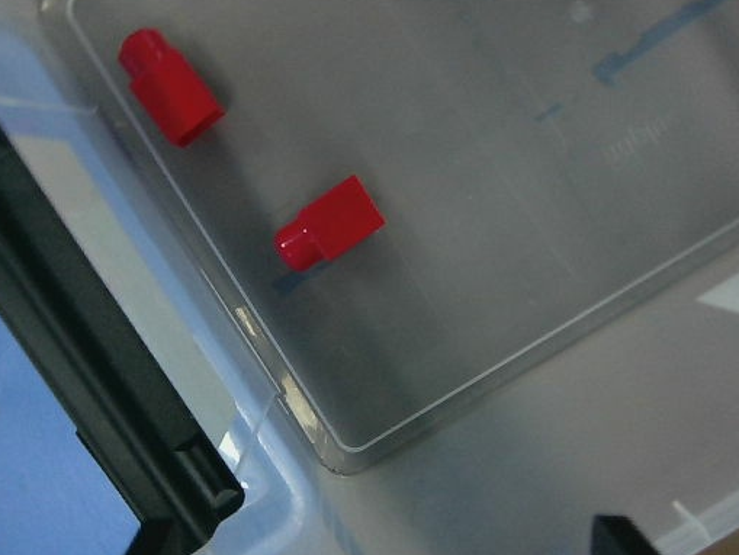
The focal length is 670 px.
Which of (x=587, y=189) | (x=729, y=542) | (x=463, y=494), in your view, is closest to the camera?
(x=463, y=494)

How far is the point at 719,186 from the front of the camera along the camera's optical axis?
16.08 inches

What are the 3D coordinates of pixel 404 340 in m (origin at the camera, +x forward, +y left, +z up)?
(0.404, -0.021, -0.038)

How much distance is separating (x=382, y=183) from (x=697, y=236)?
192 mm

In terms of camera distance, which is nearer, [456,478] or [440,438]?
[456,478]

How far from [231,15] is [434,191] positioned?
15.1cm

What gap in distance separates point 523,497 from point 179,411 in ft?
0.57

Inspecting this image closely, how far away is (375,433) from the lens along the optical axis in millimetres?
410

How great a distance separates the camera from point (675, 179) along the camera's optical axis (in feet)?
1.33

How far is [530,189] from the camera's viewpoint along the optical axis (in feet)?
1.31

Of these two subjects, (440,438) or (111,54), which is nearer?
(111,54)

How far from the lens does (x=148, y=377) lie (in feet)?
0.75

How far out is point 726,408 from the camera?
11.91 inches

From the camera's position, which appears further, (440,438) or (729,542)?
(729,542)

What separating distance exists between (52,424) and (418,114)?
0.928ft

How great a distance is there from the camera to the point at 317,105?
38.1cm

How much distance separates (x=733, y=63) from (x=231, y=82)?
0.29m

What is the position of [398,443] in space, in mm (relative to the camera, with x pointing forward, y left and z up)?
(412, -18, -102)

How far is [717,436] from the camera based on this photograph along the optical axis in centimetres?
28.9

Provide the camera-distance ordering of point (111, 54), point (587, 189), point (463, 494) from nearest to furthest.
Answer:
point (463, 494) → point (111, 54) → point (587, 189)

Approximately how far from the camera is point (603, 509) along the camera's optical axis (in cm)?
28.4

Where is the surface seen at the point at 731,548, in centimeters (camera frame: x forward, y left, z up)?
(44.2, -23.3, -17.5)

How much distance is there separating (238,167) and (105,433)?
19.9 cm
